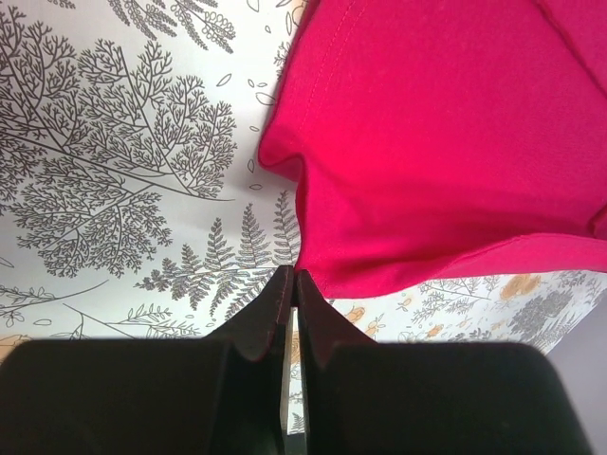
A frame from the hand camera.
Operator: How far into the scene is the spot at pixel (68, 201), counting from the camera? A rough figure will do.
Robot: ~149 millimeters
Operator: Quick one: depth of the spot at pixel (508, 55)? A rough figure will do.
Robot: ~211 millimeters
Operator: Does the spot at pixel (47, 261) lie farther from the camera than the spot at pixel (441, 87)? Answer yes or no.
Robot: no
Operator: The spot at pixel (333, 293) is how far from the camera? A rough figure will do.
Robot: ~214 millimeters
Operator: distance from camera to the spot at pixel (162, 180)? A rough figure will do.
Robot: ~162 millimeters
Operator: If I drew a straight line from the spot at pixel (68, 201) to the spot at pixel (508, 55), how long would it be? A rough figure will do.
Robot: ~240 millimeters
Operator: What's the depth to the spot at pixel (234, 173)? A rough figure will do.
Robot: ~177 millimeters
